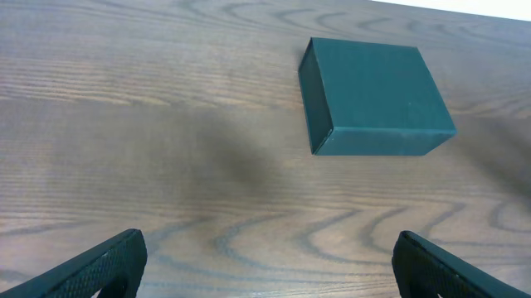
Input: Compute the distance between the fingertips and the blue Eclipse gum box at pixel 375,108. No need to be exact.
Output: 346 mm.
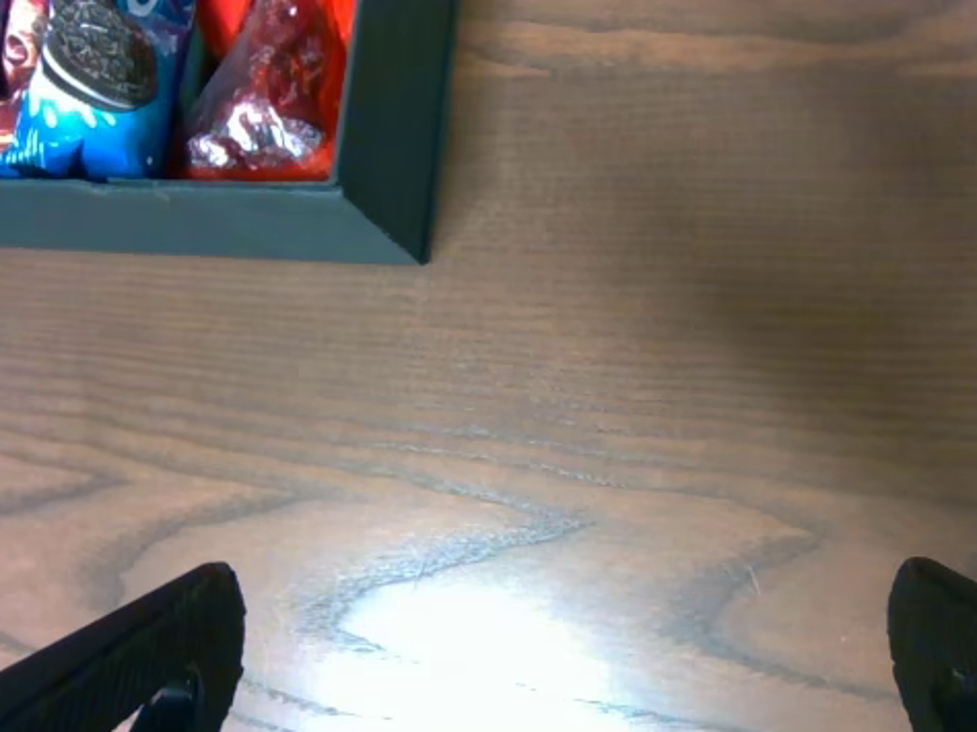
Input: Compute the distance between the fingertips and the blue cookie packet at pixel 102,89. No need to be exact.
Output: 230 mm.
